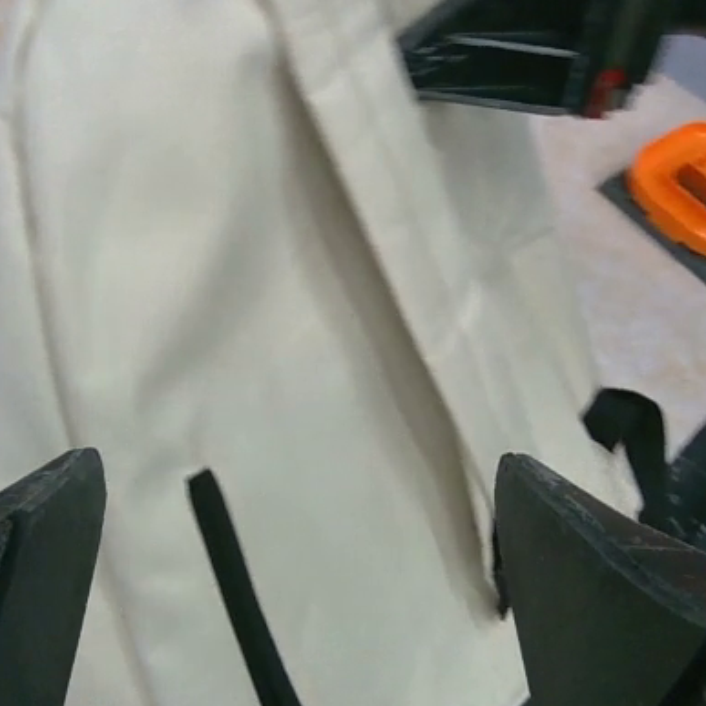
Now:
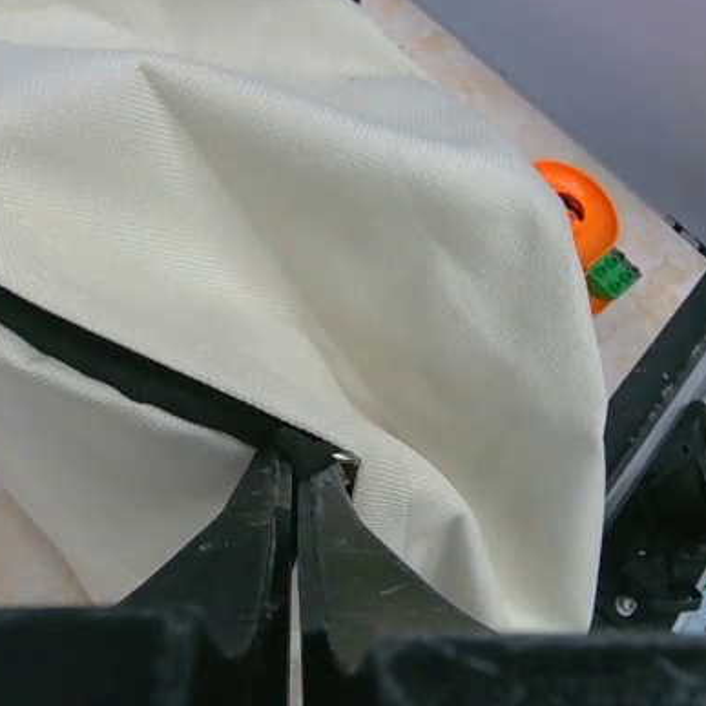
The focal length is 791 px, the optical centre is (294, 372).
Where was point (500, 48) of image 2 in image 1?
hidden
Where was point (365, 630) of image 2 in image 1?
on the gripper
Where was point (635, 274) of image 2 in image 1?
out of view
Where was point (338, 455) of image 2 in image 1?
moved
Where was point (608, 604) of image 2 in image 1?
out of view
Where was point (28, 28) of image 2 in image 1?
out of view
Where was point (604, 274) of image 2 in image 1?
out of view
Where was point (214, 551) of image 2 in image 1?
on the gripper
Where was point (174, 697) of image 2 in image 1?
on the gripper
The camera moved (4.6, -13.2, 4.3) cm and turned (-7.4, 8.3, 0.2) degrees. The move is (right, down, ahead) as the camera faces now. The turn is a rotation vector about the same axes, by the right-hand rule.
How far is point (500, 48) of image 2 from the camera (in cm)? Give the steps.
Same point in image 1: hidden, so can't triangulate
Estimated depth: about 77.6 cm
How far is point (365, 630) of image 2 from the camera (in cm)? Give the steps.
Same point in image 1: it moves with the camera, so can't triangulate
Estimated depth: about 7.1 cm
